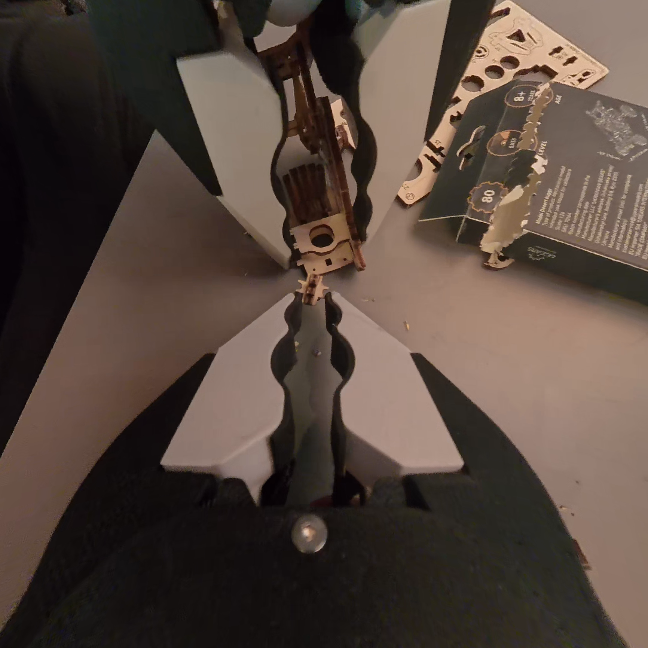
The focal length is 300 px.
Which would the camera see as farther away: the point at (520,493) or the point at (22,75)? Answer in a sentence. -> The point at (22,75) is more distant.
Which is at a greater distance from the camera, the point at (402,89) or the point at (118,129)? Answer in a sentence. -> The point at (118,129) is deeper.
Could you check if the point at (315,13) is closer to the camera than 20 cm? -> yes
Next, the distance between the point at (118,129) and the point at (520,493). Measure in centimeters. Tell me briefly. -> Best guess: 28.7 cm.
